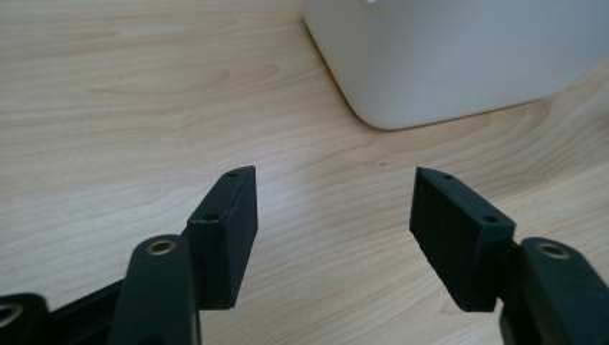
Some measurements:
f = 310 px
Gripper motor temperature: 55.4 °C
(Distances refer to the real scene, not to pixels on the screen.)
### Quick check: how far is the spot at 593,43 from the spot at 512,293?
Approx. 0.282 metres.

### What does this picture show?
The two black fingers of an open gripper are over a light wood-grain surface, with part of a smooth white object with rounded corners near the top.

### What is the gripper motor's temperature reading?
The gripper motor temperature reads 55.4 °C.

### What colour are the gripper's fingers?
Black

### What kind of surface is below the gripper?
A light wood-grain surface

